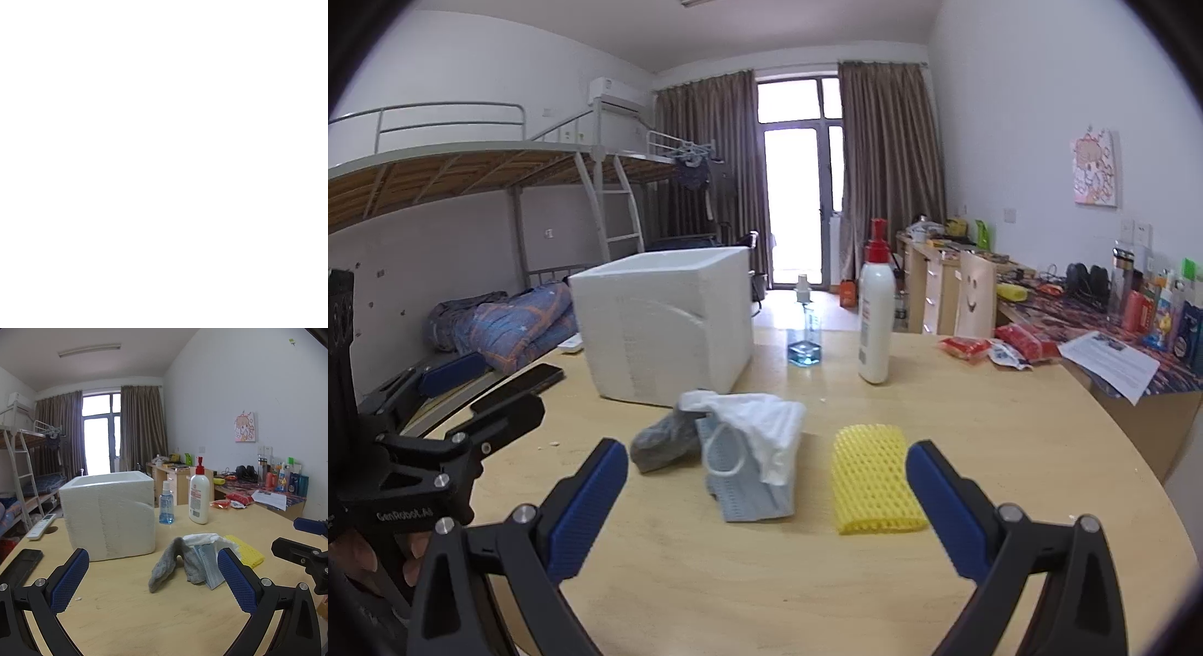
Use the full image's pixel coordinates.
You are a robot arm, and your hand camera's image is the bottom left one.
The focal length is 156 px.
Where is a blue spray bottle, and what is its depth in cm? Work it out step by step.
Position in the image: (166, 504)
Endpoints: (166, 524), (167, 480)
Apparent size = sqrt((167 - 166)^2 + (524 - 480)^2) = 44 px
True size: about 13.0 cm
Depth = focal length * true size / apparent size = 156 * 13.0 / 44 = 46.1 cm
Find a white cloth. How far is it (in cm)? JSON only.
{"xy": [202, 539], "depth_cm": 20.9}
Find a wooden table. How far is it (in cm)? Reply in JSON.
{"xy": [139, 605], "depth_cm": 19.5}
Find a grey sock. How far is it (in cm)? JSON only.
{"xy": [169, 565], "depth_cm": 23.6}
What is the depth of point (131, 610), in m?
0.185
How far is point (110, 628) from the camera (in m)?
0.153
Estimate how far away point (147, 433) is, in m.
3.398
